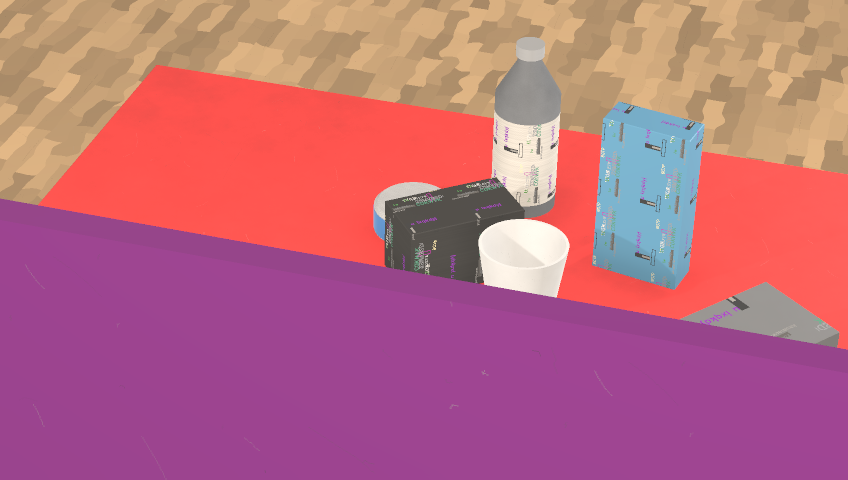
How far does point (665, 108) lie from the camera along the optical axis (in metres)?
4.075

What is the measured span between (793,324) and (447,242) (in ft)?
1.151

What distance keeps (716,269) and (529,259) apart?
0.210 m

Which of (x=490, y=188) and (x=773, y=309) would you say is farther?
(x=490, y=188)

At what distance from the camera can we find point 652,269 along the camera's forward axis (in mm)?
2028

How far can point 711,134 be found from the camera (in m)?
3.990

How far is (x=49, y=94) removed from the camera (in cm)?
408.2

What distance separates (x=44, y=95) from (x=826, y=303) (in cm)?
240.8

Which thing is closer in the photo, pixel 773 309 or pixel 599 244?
pixel 773 309

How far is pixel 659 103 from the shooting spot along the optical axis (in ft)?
13.425

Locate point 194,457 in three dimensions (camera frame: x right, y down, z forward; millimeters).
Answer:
(-133, 126, 1151)

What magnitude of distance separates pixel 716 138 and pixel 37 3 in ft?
5.066

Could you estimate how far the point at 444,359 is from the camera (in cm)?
106.0

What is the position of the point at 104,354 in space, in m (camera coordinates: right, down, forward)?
(-0.181, 0.065, 1.128)

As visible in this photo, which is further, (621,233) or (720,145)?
(720,145)

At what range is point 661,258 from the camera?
2016 mm

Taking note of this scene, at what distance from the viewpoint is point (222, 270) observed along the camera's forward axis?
1070 millimetres
